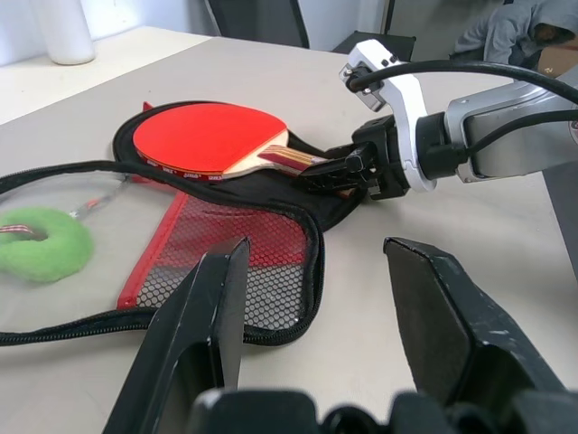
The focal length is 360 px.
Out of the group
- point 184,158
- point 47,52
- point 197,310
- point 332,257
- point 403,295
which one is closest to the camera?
point 197,310

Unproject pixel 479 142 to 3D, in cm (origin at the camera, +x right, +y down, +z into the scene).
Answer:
(12.2, -5.0, 22.4)

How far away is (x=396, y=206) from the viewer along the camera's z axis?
31.4 cm

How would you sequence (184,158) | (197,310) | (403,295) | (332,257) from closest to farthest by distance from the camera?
(197,310) < (403,295) < (332,257) < (184,158)

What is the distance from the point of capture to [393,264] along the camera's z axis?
10.1cm

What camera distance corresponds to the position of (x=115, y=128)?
418mm

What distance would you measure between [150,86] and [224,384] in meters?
0.556

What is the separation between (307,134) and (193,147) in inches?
5.48

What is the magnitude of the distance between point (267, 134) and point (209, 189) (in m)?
0.114

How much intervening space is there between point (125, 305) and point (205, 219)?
89 millimetres

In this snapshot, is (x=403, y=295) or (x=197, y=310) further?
(x=403, y=295)

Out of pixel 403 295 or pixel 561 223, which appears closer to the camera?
pixel 403 295

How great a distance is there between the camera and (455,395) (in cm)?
6.9

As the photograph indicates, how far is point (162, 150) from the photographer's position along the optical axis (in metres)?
0.350

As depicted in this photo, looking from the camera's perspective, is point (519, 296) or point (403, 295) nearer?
point (403, 295)

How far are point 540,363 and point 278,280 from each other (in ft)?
0.609

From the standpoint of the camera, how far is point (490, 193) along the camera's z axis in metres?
0.334

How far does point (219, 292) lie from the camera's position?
69 mm

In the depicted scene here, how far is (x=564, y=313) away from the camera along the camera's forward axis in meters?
0.233

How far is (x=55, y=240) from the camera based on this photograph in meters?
0.247

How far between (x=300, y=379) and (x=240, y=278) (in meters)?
0.132

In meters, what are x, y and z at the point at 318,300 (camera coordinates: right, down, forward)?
(0.019, 0.049, 0.219)

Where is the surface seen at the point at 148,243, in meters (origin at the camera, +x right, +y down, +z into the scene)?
(-0.101, 0.017, 0.258)
